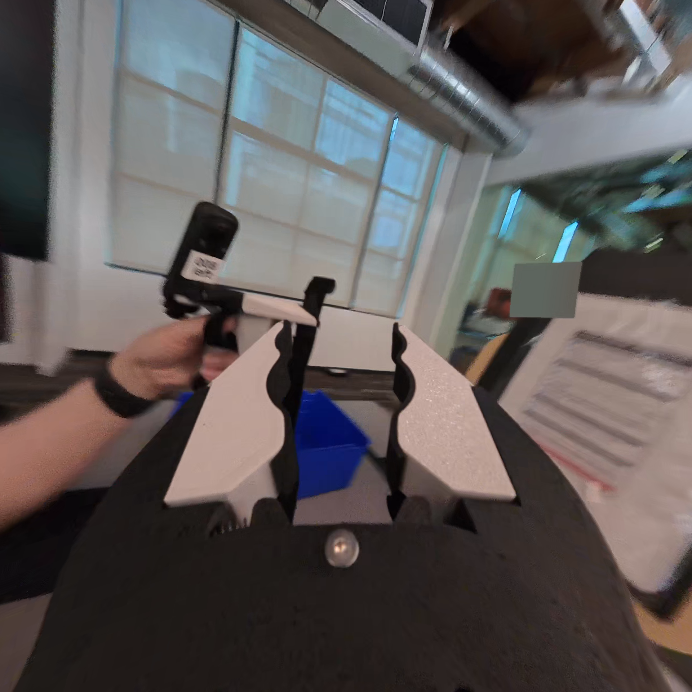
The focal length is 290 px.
Of the surface at (62, 475) and the surface at (385, 125), the one nearer the lens is the surface at (62, 475).
Of the surface at (686, 457) and the surface at (42, 337), the one nearer the lens is the surface at (686, 457).
Of the surface at (450, 496) and the surface at (68, 276), the one nearer the lens is the surface at (450, 496).
Along the camera's viewing axis, the surface at (146, 212) is 2.33m out.
Measured in 3D, the distance from the surface at (146, 212) to the surface at (450, 496) is 3.00m.
The straight-line distance between the surface at (62, 475) and the surface at (42, 337) is 2.28m.
